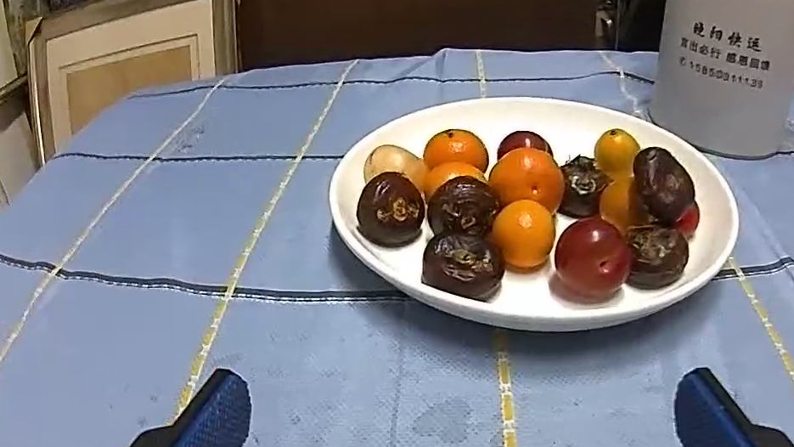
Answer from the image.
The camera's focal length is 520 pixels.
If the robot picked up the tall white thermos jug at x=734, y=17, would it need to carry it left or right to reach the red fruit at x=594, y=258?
Left

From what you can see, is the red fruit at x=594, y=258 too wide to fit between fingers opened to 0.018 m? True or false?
True

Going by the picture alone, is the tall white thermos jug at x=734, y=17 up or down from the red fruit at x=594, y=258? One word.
Up

